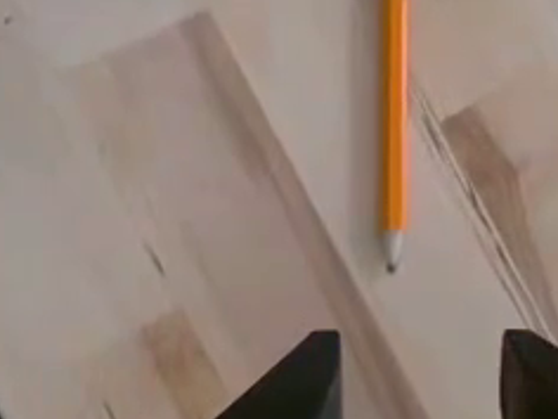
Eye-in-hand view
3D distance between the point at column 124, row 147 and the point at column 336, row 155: 56 millimetres
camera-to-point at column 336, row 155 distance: 210 millimetres
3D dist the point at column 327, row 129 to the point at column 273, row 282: 44 millimetres
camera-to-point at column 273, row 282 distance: 203 millimetres
